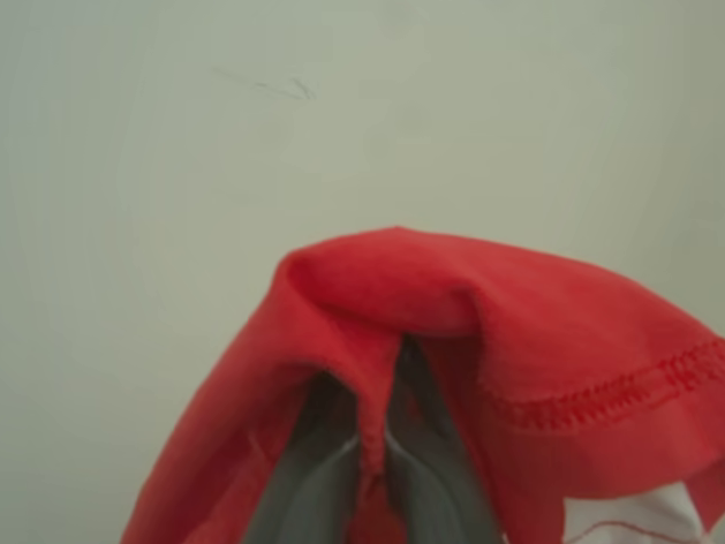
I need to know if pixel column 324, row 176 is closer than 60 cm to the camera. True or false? true
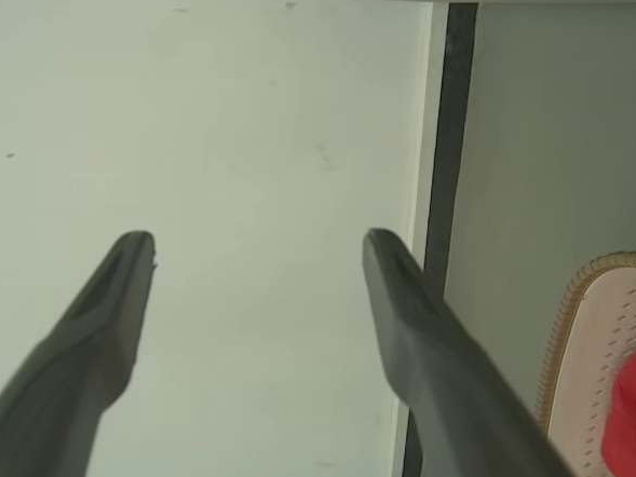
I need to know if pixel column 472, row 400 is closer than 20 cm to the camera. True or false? true
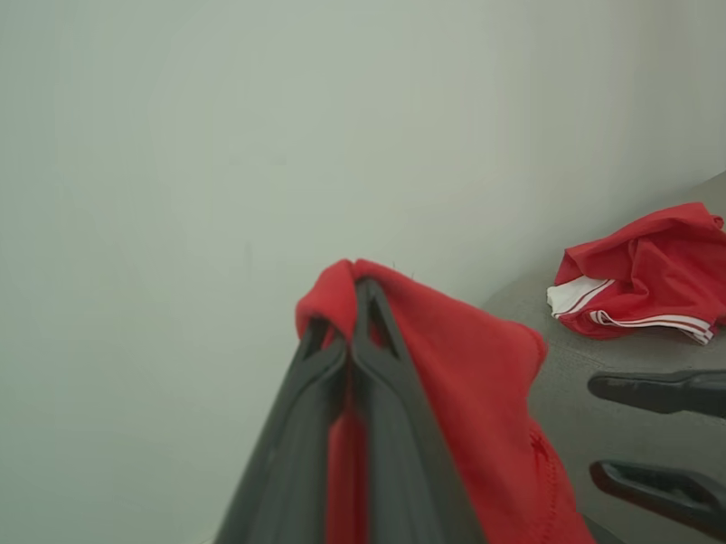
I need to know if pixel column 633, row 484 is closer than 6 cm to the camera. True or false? false
